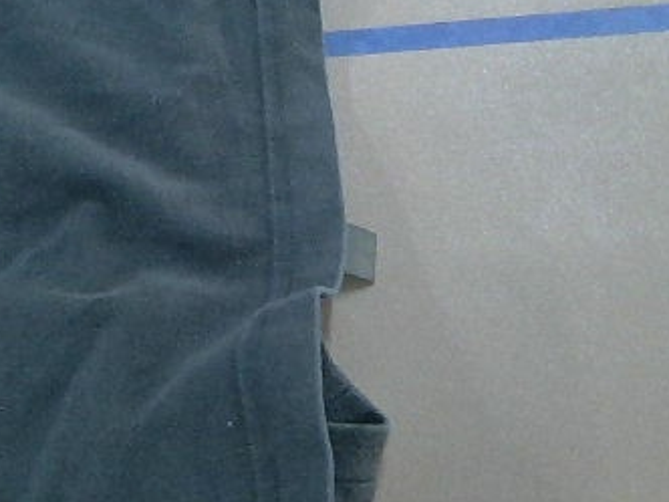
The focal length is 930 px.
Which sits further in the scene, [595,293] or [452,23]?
[452,23]

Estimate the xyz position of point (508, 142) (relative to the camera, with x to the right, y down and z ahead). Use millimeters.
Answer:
(54, -34, 298)

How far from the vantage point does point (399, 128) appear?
303 millimetres

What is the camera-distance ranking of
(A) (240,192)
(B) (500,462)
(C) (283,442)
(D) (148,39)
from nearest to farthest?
1. (C) (283,442)
2. (B) (500,462)
3. (A) (240,192)
4. (D) (148,39)

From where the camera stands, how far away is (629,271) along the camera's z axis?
11.00 inches

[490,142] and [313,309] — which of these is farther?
[490,142]

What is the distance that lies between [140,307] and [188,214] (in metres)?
0.035

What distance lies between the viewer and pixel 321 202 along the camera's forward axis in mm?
279

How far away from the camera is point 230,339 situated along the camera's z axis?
24.3 centimetres

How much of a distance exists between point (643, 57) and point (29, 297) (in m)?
0.206

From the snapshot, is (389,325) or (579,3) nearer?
(389,325)

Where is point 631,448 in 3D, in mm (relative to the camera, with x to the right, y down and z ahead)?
(81, 54, 260)

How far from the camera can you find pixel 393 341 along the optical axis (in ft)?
0.907

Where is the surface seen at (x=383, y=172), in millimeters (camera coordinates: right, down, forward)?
(15, -25, 297)

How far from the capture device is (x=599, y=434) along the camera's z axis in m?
0.262

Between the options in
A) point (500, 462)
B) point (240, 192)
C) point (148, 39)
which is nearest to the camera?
point (500, 462)

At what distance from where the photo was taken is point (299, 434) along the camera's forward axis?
0.220 metres

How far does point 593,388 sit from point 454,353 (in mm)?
39

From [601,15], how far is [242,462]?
18.9cm

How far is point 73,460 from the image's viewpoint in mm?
249

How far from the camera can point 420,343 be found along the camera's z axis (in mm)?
276

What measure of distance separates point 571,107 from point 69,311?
0.547 feet

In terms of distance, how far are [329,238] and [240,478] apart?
7.9 centimetres
